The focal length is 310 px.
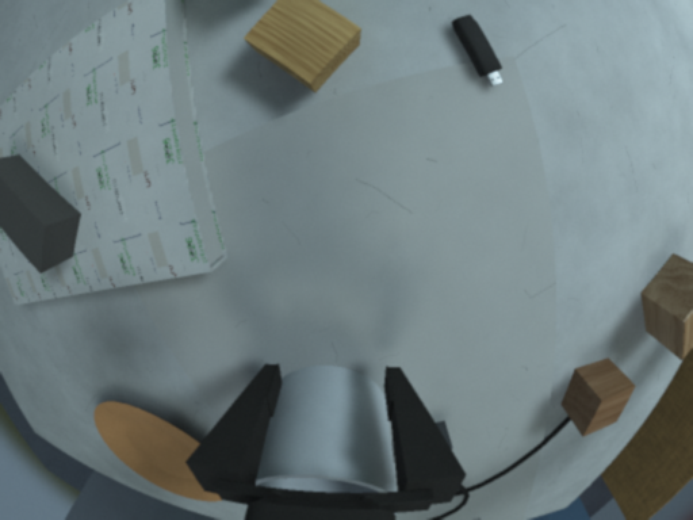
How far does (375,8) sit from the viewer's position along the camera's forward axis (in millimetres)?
122

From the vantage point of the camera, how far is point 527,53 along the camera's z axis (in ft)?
0.411

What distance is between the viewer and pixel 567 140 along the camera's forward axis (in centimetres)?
14.1

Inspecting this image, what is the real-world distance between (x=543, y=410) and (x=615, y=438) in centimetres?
20.9

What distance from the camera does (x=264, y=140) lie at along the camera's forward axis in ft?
0.481

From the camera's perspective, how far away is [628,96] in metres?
0.126

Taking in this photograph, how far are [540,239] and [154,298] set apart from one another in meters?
0.251

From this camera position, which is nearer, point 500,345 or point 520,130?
point 520,130

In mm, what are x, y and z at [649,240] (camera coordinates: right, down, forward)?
(240, -16, 159)

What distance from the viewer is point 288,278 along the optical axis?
17.2cm

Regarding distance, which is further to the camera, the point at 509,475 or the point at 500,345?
the point at 509,475

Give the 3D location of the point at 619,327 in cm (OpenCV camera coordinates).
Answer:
(23.3, 5.7, 18.5)

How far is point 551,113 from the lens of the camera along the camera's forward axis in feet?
0.448

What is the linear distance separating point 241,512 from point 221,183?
39.2 cm

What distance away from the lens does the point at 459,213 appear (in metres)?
0.158

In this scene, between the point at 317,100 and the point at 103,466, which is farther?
the point at 103,466

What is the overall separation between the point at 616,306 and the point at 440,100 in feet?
0.692
